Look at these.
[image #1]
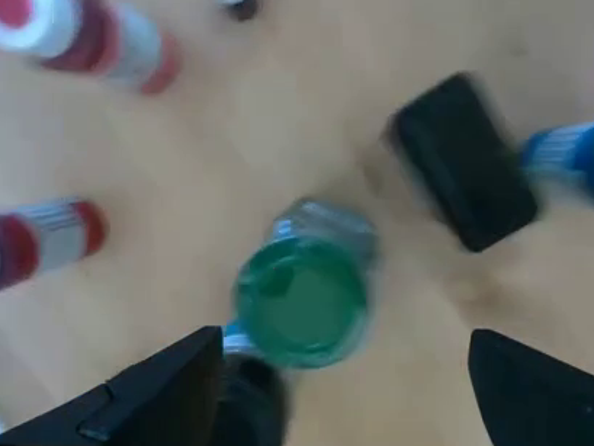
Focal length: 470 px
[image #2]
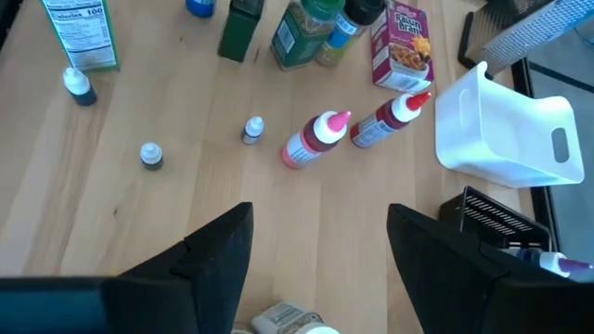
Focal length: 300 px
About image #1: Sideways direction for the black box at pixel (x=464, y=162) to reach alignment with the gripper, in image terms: left.
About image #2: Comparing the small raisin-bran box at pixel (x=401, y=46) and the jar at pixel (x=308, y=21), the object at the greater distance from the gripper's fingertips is the small raisin-bran box.
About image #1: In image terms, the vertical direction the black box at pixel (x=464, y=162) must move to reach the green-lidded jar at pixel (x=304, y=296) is down.
